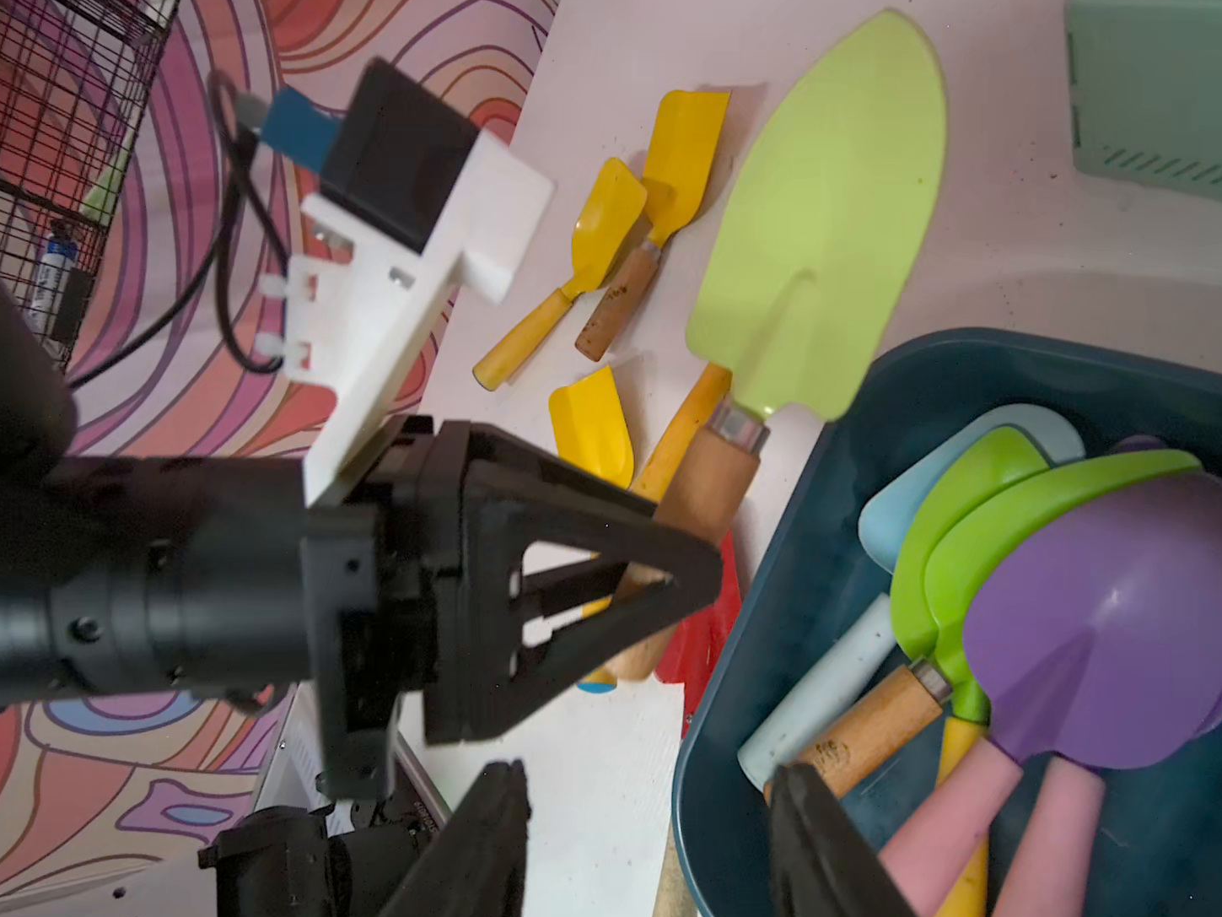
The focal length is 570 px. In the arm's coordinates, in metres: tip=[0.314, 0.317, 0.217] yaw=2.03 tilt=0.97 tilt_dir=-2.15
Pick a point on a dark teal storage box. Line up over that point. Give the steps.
Dark teal storage box: pixel (1217, 824)
Where the gripper would land: (925, 728)
Error right in the picture ≈ 0.084 m
Error up in the picture ≈ -0.022 m
Picture right, in the arm's axes = (cos(yaw), sin(yaw)) = (cos(2.03), sin(2.03)) = (-0.443, 0.896)
Picture up, in the arm's axes = (-sin(yaw), cos(yaw)) = (-0.896, -0.443)
Move = error right × picture right + error up × picture up = 0.084 × (-0.443, 0.896) + (-0.022) × (-0.896, -0.443) = (-0.018, 0.085) m
New position = tip + move = (0.314, 0.317) + (-0.018, 0.085) = (0.296, 0.402) m
Distance to move = √((-0.018)² + 0.085²) = 0.087 m
Lined up to begin with (within 0.02 m)? 0.087 ≥ 0.02, so no
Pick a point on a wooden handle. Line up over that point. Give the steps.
Wooden handle: pixel (627, 290)
Where the gripper would land: (925, 728)
Error right in the picture ≈ -0.164 m
Error up in the picture ≈ 0.263 m
Picture right, in the arm's axes = (cos(yaw), sin(yaw)) = (cos(2.03), sin(2.03)) = (-0.443, 0.896)
Picture up, in the arm's axes = (-sin(yaw), cos(yaw)) = (-0.896, -0.443)
Move = error right × picture right + error up × picture up = -0.164 × (-0.443, 0.896) + 0.263 × (-0.896, -0.443) = (-0.163, -0.263) m
New position = tip + move = (0.314, 0.317) + (-0.163, -0.263) = (0.151, 0.054) m
Distance to move = √((-0.163)² + (-0.263)²) = 0.309 m
Lined up to begin with (within 0.02 m)? 0.309 ≥ 0.02, so no
